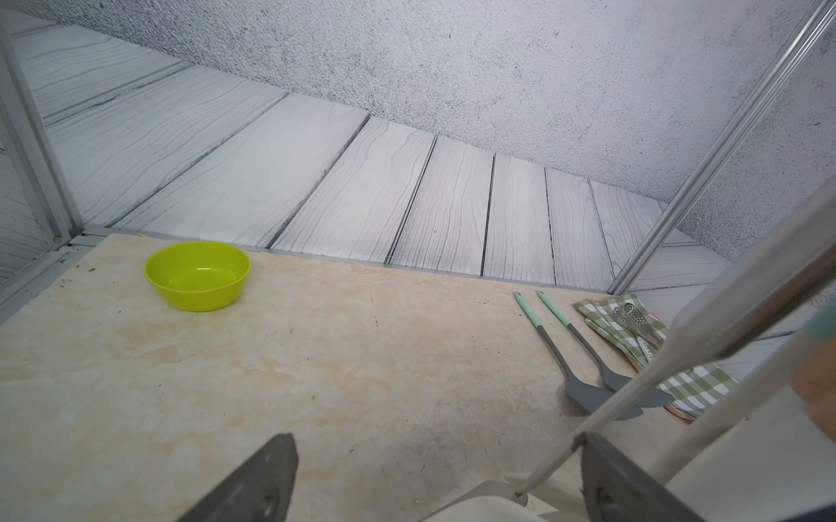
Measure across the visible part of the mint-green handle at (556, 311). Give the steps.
True span ~ 9.7 cm
Edges: (537, 291), (569, 324)
Span in the image = sqrt((569 - 537)**2 + (324 - 291)**2) = 46 px
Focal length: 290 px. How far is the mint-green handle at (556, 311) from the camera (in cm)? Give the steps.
Depth = focal length * true span / span in the image = 290 * 9.7 / 46 = 61.2 cm
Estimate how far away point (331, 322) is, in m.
0.436
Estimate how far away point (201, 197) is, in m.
0.452
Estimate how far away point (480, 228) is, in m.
0.632
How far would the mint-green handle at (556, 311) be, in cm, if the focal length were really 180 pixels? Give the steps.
Depth = focal length * true span / span in the image = 180 * 9.7 / 46 = 38.0 cm
